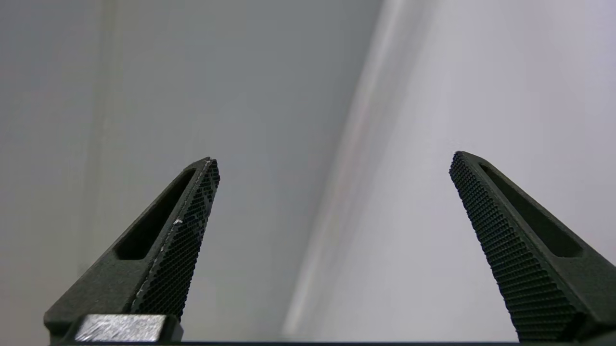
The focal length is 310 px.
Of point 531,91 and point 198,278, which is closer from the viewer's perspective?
point 531,91

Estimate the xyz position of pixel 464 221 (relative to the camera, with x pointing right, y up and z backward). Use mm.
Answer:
(216, -63, -438)

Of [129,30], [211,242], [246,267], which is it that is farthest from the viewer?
[246,267]

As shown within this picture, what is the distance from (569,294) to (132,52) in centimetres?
50.5

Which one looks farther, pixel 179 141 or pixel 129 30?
pixel 179 141

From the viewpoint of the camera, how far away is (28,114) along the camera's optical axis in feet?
1.369

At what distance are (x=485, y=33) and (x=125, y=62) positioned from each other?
493 millimetres

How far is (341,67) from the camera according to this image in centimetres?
51.5

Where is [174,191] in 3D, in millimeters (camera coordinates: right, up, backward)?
(-43, -5, -100)

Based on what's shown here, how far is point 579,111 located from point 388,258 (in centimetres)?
31.8

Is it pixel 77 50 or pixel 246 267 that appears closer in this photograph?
pixel 77 50

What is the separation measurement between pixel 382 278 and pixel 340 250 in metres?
0.095

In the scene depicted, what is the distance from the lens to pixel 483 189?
0.100 m

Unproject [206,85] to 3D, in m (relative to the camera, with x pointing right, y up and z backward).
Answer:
(-0.155, 0.137, -0.467)

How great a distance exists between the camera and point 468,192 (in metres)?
0.111

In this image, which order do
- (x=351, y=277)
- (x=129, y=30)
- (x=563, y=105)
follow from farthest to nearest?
(x=351, y=277), (x=129, y=30), (x=563, y=105)

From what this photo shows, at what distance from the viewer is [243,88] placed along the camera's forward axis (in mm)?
483

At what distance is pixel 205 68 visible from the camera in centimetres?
45.7

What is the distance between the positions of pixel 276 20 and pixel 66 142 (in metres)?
0.350

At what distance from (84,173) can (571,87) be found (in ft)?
2.203

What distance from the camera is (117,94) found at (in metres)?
0.438

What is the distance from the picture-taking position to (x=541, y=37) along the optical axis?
0.393 meters

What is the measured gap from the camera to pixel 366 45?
514 millimetres
